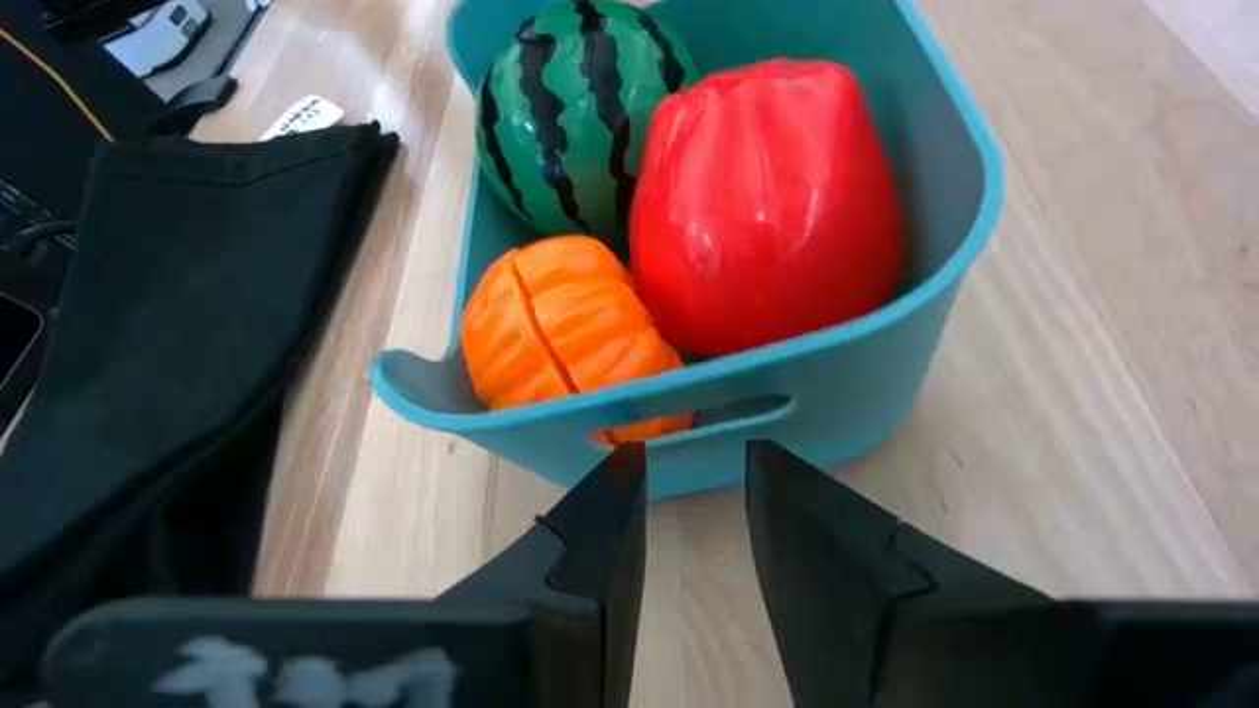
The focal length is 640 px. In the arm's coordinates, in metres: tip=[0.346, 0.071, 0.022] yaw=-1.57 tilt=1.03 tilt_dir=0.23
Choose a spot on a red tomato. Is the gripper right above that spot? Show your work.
Red tomato: pixel (768, 233)
Going straight down, the gripper lands at: (693, 463)
Error right in the image ≈ 0.020 m
Error up in the image ≈ 0.031 m
Image right, in the arm's axes = (cos(yaw), sin(yaw)) = (cos(-1.57), sin(-1.57)) = (0.001, -1.000)
Image up, in the arm's axes = (-sin(yaw), cos(yaw)) = (1.000, 0.001)
Move = error right × image right + error up × image up = 0.020 × (0.001, -1.000) + 0.031 × (1.000, 0.001) = (0.031, -0.020) m
New position = tip + move = (0.346, 0.071) + (0.031, -0.020) = (0.377, 0.051) m
Distance to move = √(0.031² + (-0.020)²) = 0.037 m
Lined up (within 0.02 m)? 0.037 ≥ 0.02, so no
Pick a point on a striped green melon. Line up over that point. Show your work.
Striped green melon: pixel (583, 75)
Going straight down, the gripper lands at: (693, 463)
Error right in the image ≈ -0.013 m
Error up in the image ≈ 0.086 m
Image right, in the arm's axes = (cos(yaw), sin(yaw)) = (cos(-1.57), sin(-1.57)) = (0.001, -1.000)
Image up, in the arm's axes = (-sin(yaw), cos(yaw)) = (1.000, 0.001)
Move = error right × image right + error up × image up = -0.013 × (0.001, -1.000) + 0.086 × (1.000, 0.001) = (0.086, 0.013) m
New position = tip + move = (0.346, 0.071) + (0.086, 0.013) = (0.432, 0.084) m
Distance to move = √(0.086² + 0.013²) = 0.087 m
Lined up already (within 0.02 m)? 0.087 ≥ 0.02, so no
